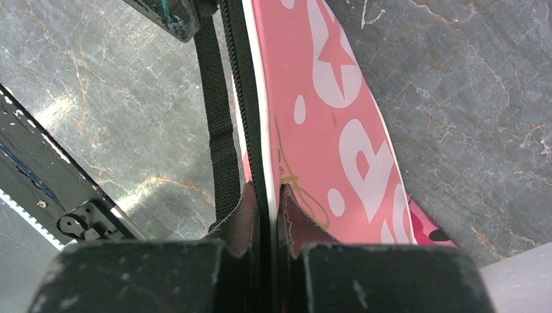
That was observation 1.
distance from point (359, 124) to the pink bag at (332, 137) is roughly 55mm
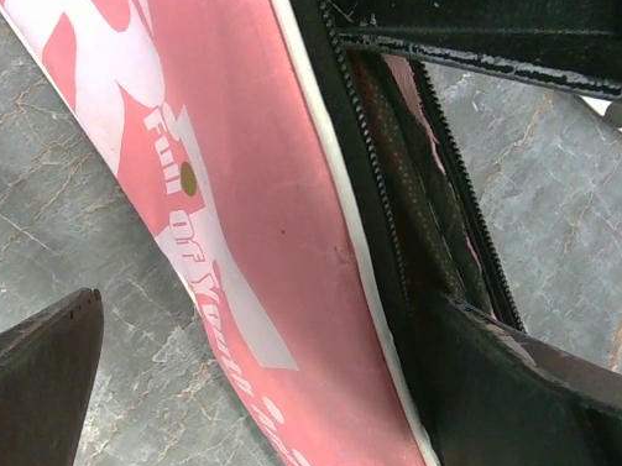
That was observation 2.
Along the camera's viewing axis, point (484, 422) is 106mm out.
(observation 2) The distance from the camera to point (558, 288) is 308mm.
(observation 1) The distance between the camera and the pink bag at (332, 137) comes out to 195mm.
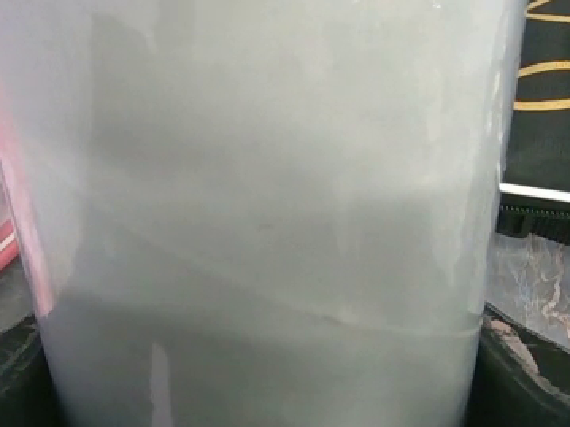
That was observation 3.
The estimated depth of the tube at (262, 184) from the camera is 63mm.
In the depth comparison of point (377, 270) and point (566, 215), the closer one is point (377, 270).
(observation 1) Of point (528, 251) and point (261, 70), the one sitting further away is point (528, 251).
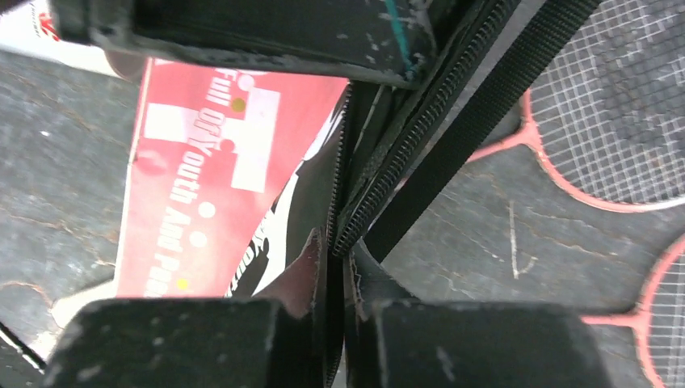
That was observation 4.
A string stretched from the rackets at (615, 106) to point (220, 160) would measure 325mm.
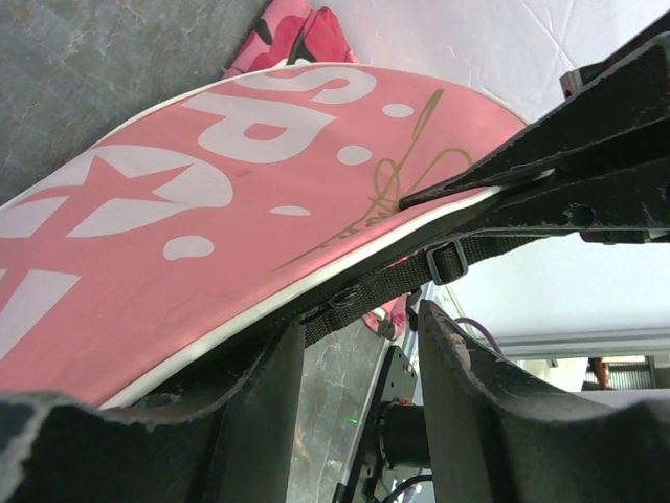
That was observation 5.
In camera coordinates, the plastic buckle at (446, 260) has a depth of 227mm.
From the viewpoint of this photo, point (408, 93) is 307mm away.
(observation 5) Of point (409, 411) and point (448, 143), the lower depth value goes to point (448, 143).
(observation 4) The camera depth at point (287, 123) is 285mm.
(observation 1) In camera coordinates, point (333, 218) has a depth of 176mm.
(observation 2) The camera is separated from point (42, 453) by 102mm.
